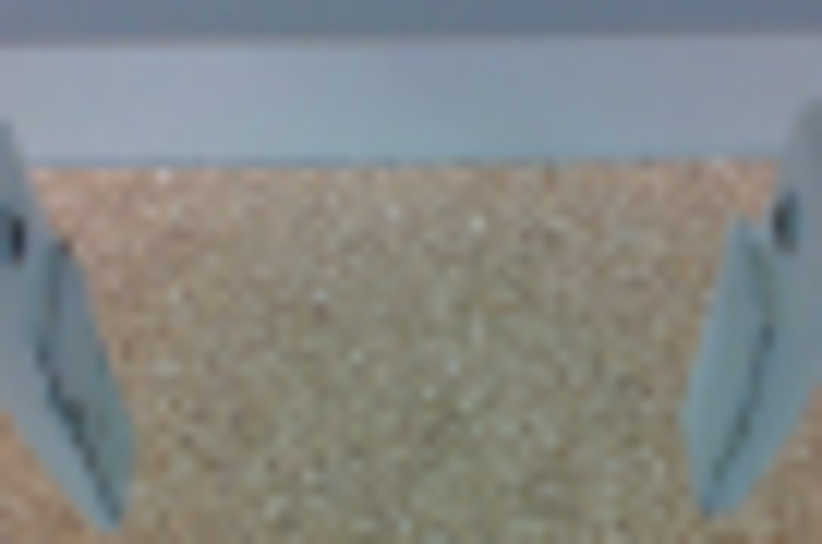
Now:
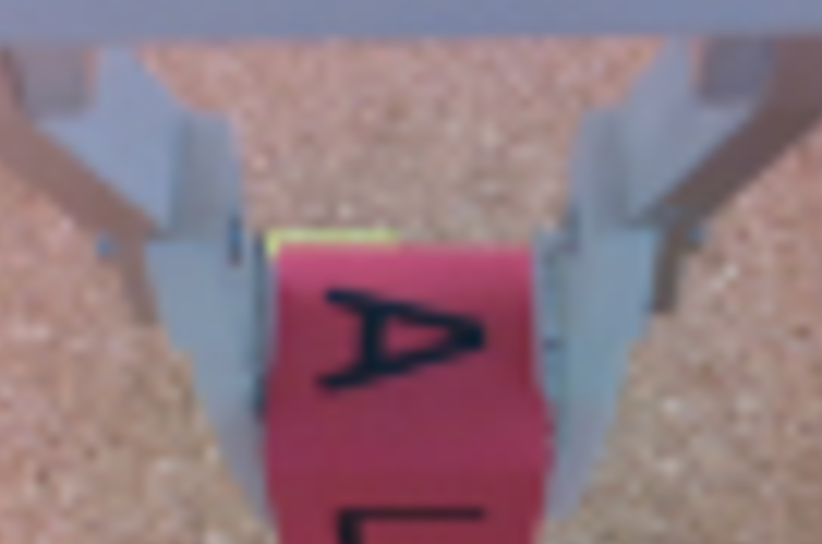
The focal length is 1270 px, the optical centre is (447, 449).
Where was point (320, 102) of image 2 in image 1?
[367, 398]
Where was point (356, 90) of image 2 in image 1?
[404, 383]
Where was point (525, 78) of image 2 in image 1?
[579, 362]
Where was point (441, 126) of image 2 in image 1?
[495, 421]
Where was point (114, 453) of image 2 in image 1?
out of view
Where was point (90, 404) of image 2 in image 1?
out of view
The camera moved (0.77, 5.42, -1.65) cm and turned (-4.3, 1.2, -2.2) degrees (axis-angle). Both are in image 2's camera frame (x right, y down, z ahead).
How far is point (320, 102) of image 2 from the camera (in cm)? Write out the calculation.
Match in image 1: (367, 398)
Lens distortion: small
Corrected for the turn = (367, 398) rotated by (4.3, -1.2, 2.2) degrees = (344, 298)
Shift in y = 298 − 102 = 196 px
Pixels from centre = 298 − 449 = -151 px
Depth = (focal length × move down − pixels from centre × move ahead) / shift = (1270 × 5.42 − (-151) × (-1.65)) / 196 = (6883.4 − 249.15) / 196 = 6634.25 / 196 = 33.8 cm
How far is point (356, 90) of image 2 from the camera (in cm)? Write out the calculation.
Match in image 1: (404, 383)
Lens distortion: small
Corrected for the turn = (404, 383) rotated by (4.3, -1.2, 2.2) degrees = (381, 285)
Shift in y = 285 − 90 = 195 px
Pixels from centre = 285 − 449 = -164 px
Depth = (focal length × move down − pixels from centre × move ahead) / shift = (1270 × 5.42 − (-164) × (-1.65)) / 195 = (6883.4 − 270.6) / 195 = 6612.8 / 195 = 33.9 cm
